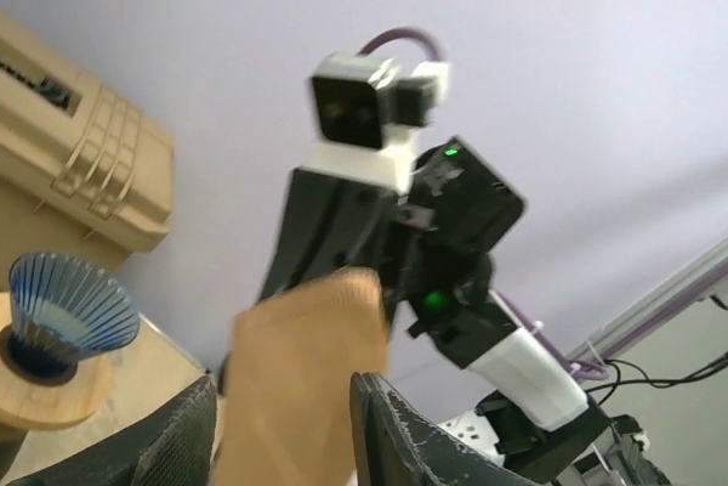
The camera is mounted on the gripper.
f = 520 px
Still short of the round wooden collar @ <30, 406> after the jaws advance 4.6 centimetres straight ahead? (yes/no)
yes
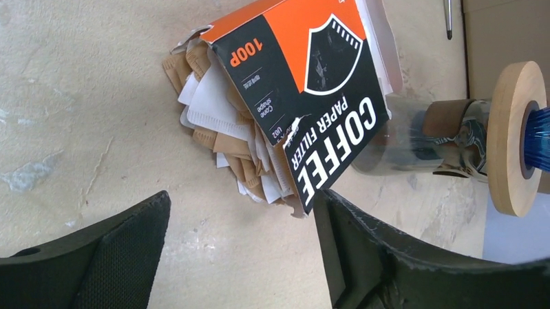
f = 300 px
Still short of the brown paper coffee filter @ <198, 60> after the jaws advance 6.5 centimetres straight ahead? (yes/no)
yes
